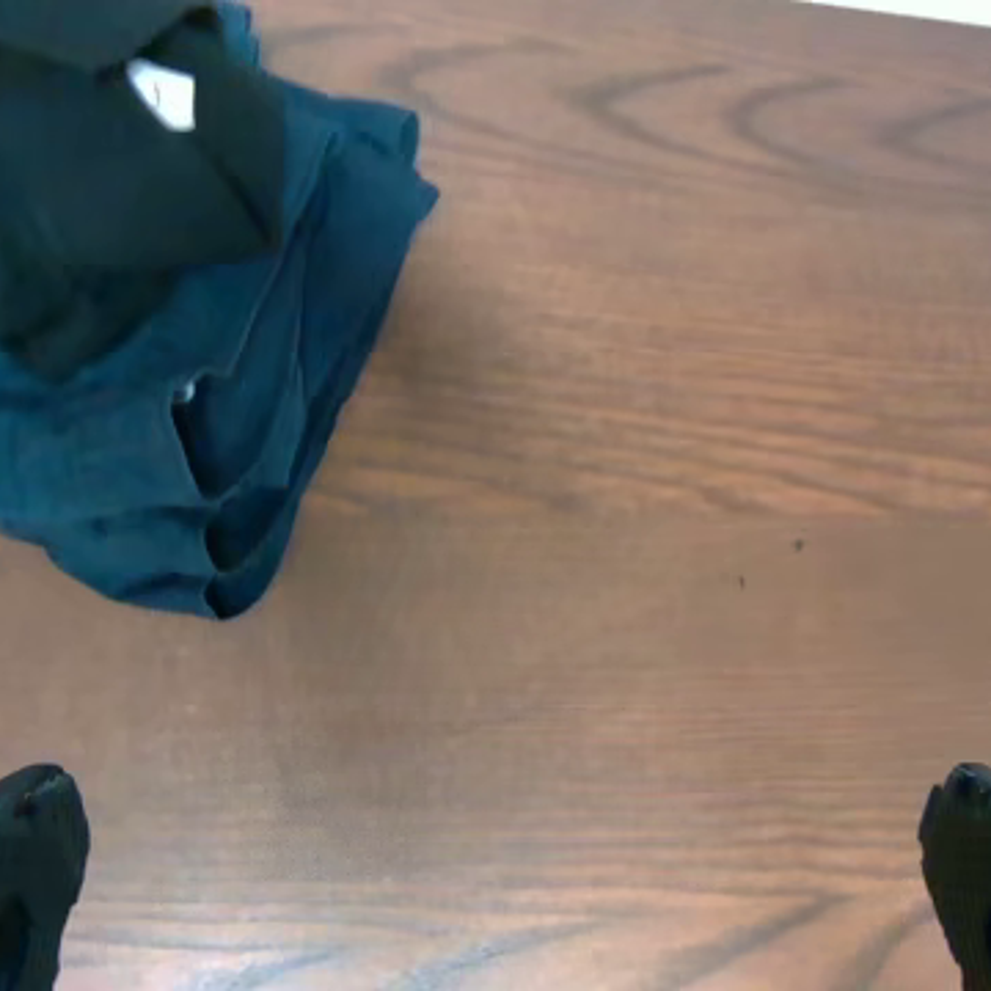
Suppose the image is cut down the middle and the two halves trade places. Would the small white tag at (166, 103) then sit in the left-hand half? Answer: No
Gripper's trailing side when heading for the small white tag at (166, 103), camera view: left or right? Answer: Right
